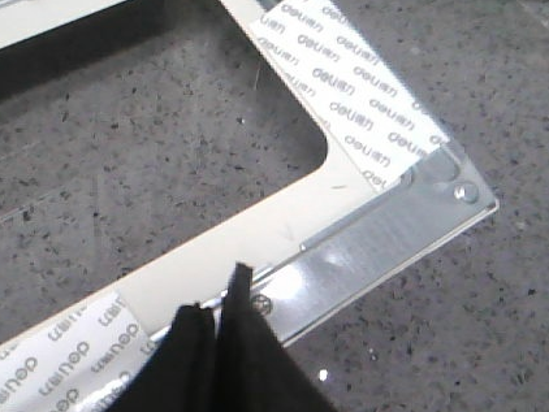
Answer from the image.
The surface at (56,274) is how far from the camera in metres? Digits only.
0.204
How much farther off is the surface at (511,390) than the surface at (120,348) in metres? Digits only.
0.048
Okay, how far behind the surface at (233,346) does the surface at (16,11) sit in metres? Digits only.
0.101
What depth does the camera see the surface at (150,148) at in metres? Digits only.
0.234
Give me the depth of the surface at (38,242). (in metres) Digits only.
0.209
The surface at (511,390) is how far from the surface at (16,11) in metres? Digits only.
0.204
